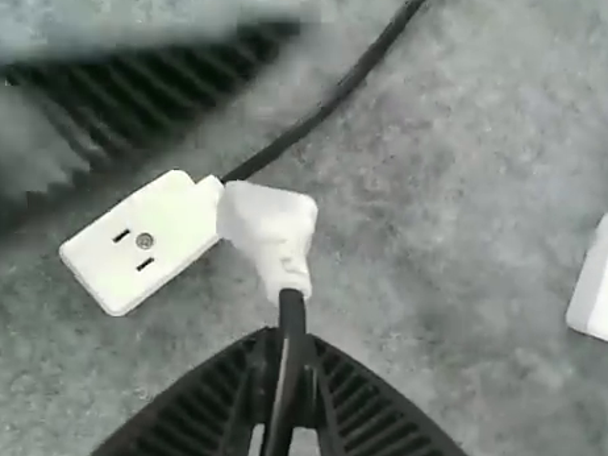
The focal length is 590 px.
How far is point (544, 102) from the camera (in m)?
0.229
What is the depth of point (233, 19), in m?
0.211
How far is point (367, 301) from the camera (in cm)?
22.8
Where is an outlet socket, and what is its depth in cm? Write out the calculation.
Location: (137, 255)
Endpoints: (83, 287), (221, 186)
Span in the image = sqrt((221 - 83)**2 + (287 - 186)**2) = 171 px
Real span ~ 5.6 cm
Distance = focal length * real span / span in the image = 590 * 5.6 / 171 = 19.3 cm
